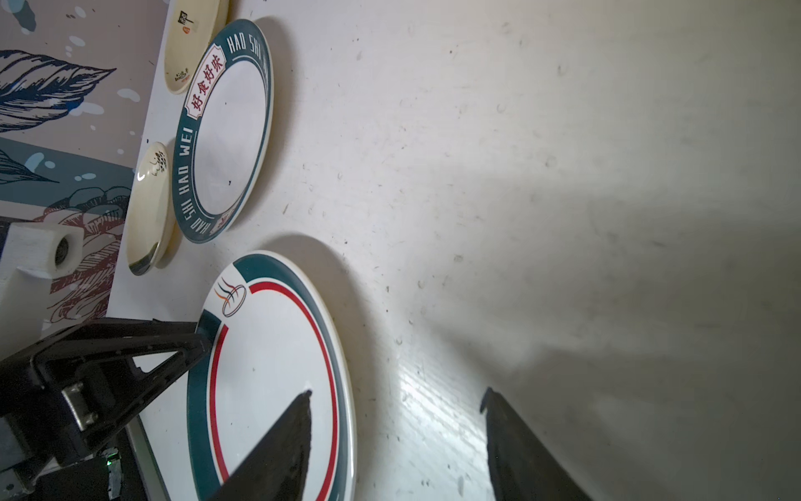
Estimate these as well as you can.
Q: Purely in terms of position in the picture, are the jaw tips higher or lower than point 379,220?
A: Lower
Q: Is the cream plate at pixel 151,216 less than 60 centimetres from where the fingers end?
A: Yes
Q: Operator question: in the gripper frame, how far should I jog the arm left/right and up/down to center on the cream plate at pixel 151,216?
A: 33.0 centimetres left, 4.4 centimetres down
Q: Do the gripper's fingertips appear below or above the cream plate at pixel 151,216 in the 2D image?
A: Below
